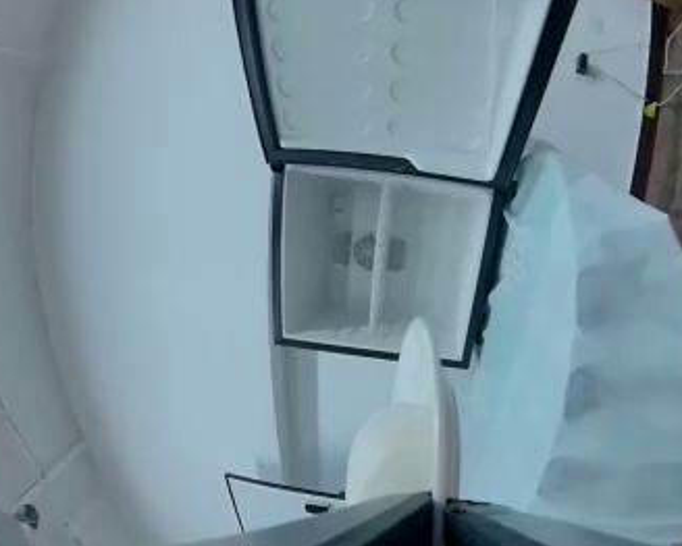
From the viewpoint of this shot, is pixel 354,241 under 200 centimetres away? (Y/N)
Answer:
Y.
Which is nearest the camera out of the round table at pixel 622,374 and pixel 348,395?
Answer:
The round table at pixel 622,374.
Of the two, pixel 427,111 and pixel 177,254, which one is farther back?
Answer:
Pixel 177,254.
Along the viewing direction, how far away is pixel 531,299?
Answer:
39.4 centimetres.
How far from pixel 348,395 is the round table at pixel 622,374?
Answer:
127.5 centimetres.
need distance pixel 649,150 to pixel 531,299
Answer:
122.2 centimetres.
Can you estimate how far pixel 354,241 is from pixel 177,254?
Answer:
88.7 centimetres.
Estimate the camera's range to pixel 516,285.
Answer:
46.5 centimetres.
